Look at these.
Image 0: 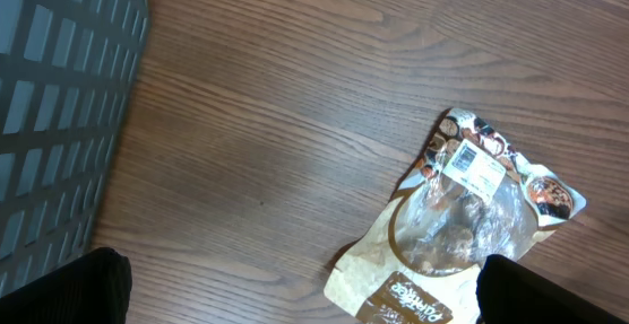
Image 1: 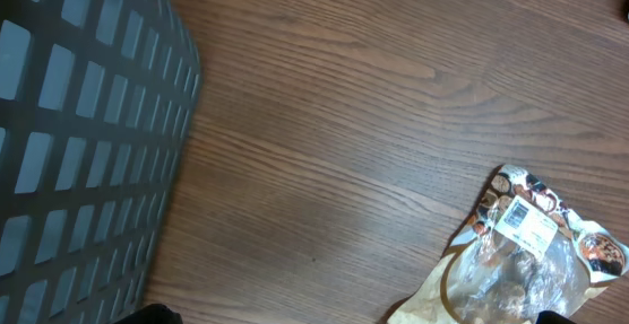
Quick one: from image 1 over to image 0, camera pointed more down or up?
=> down
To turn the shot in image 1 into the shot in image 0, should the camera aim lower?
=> yes
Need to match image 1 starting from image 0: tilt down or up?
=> up
